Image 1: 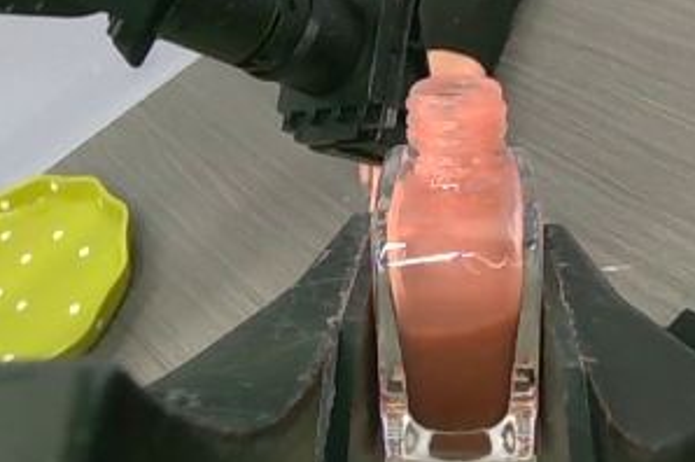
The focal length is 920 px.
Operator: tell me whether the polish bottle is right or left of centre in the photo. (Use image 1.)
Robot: Right
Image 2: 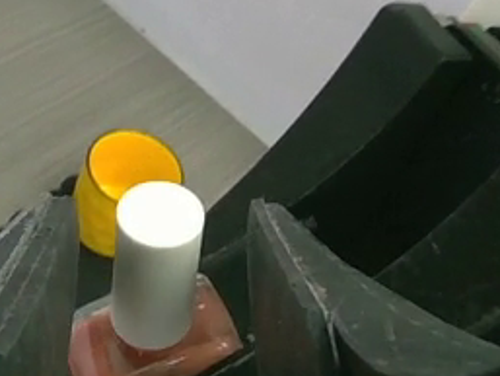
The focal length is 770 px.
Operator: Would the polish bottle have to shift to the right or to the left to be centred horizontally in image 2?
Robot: Right
